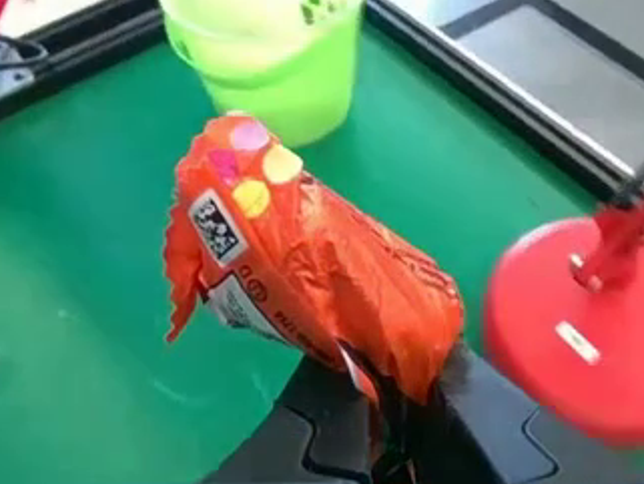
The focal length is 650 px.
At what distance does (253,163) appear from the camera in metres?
0.079

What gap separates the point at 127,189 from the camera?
0.507 m

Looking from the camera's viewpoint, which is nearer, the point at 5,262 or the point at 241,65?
the point at 241,65

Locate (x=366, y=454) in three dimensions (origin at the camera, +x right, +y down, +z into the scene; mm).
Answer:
(4, 21, 65)

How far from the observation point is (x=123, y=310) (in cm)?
44.3

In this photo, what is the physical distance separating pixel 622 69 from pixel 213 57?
1.624m

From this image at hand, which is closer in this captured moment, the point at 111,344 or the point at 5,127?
the point at 111,344

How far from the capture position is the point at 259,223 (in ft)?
0.246

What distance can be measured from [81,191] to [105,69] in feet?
0.478

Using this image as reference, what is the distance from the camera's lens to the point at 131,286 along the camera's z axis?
454 millimetres

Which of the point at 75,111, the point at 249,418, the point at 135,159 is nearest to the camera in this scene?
the point at 249,418

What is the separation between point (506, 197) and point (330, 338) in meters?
0.424

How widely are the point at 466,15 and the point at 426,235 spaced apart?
1.663m

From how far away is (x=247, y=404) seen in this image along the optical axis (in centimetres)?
39.5

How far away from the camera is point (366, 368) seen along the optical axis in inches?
3.37

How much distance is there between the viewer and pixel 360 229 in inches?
3.06

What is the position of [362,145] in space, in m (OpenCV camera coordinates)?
(0.032, -0.076, 0.514)

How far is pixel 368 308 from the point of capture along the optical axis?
0.073 metres

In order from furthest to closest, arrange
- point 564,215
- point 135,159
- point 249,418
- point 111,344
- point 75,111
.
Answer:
1. point 75,111
2. point 135,159
3. point 564,215
4. point 111,344
5. point 249,418

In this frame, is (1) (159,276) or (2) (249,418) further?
(1) (159,276)

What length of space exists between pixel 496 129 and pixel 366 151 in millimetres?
105

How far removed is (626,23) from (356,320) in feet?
6.865

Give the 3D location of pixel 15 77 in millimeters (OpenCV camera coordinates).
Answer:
(-264, -142, 571)
